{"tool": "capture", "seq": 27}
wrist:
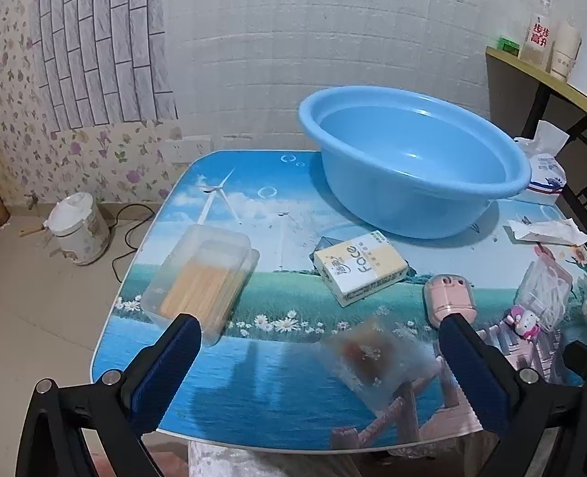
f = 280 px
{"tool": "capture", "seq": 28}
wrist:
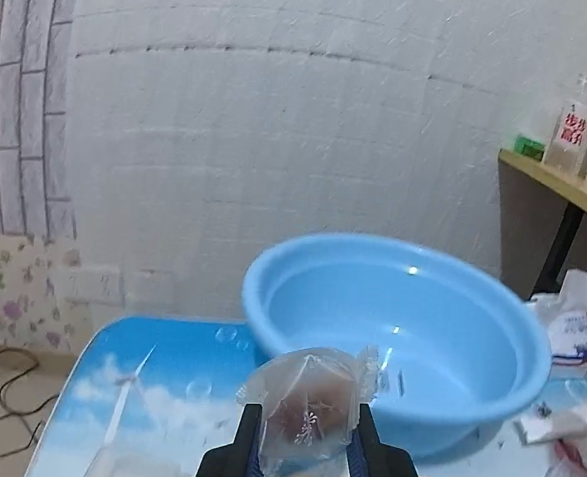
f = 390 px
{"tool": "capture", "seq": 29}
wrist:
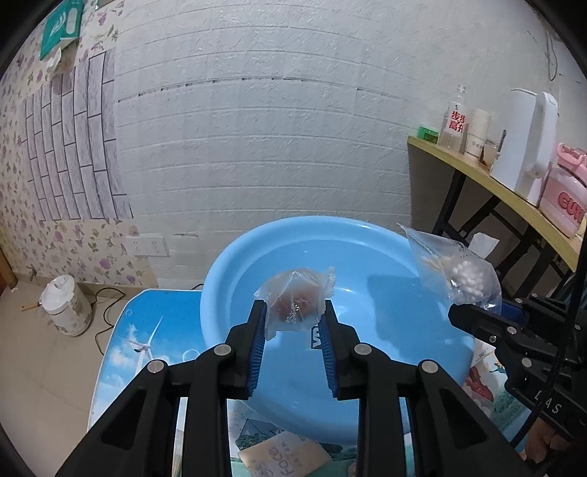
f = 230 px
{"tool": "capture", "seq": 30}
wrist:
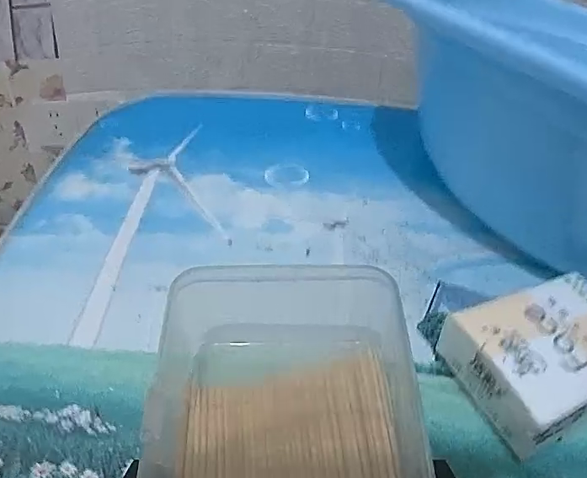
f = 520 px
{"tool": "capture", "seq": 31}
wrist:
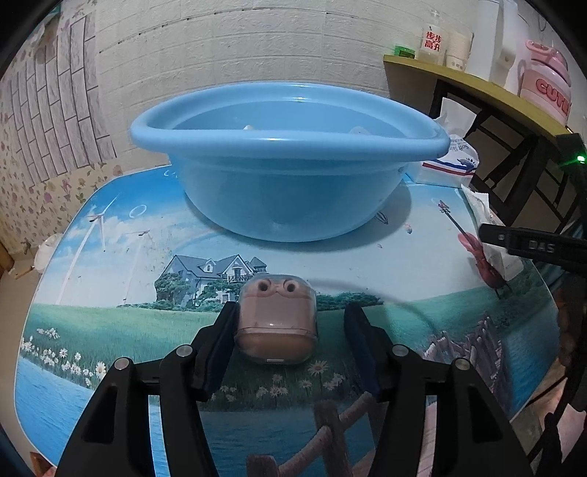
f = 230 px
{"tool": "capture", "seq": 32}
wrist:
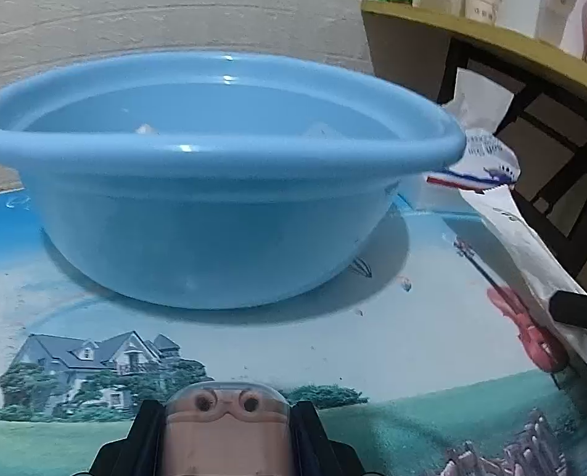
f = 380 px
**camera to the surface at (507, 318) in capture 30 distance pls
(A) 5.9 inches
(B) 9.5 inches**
A

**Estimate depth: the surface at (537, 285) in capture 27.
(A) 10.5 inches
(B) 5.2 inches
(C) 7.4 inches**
C

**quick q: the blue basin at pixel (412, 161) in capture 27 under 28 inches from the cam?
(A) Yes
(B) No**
A

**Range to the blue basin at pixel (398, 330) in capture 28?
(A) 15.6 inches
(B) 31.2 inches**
A

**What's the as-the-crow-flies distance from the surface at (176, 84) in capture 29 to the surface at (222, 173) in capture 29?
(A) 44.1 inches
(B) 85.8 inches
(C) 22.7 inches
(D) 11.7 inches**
D

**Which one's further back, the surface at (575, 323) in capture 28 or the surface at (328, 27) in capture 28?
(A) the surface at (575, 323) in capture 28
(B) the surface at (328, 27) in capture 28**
B

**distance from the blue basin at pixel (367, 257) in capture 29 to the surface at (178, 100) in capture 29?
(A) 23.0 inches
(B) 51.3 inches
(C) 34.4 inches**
A

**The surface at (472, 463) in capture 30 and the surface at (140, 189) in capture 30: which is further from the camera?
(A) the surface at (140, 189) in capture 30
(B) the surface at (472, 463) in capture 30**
A

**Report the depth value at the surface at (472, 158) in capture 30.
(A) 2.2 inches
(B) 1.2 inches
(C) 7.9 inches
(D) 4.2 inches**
C

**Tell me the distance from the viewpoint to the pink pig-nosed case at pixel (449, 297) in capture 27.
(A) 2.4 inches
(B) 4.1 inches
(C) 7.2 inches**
C

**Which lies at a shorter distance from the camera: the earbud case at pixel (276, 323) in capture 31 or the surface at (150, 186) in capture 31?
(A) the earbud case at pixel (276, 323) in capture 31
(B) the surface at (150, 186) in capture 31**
A

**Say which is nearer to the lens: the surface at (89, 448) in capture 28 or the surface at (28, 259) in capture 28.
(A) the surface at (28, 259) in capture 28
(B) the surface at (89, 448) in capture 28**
B

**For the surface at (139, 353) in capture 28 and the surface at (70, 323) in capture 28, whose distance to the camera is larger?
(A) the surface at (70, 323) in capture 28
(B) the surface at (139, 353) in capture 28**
A

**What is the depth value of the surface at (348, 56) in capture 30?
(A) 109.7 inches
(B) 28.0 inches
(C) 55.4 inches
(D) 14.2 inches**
B

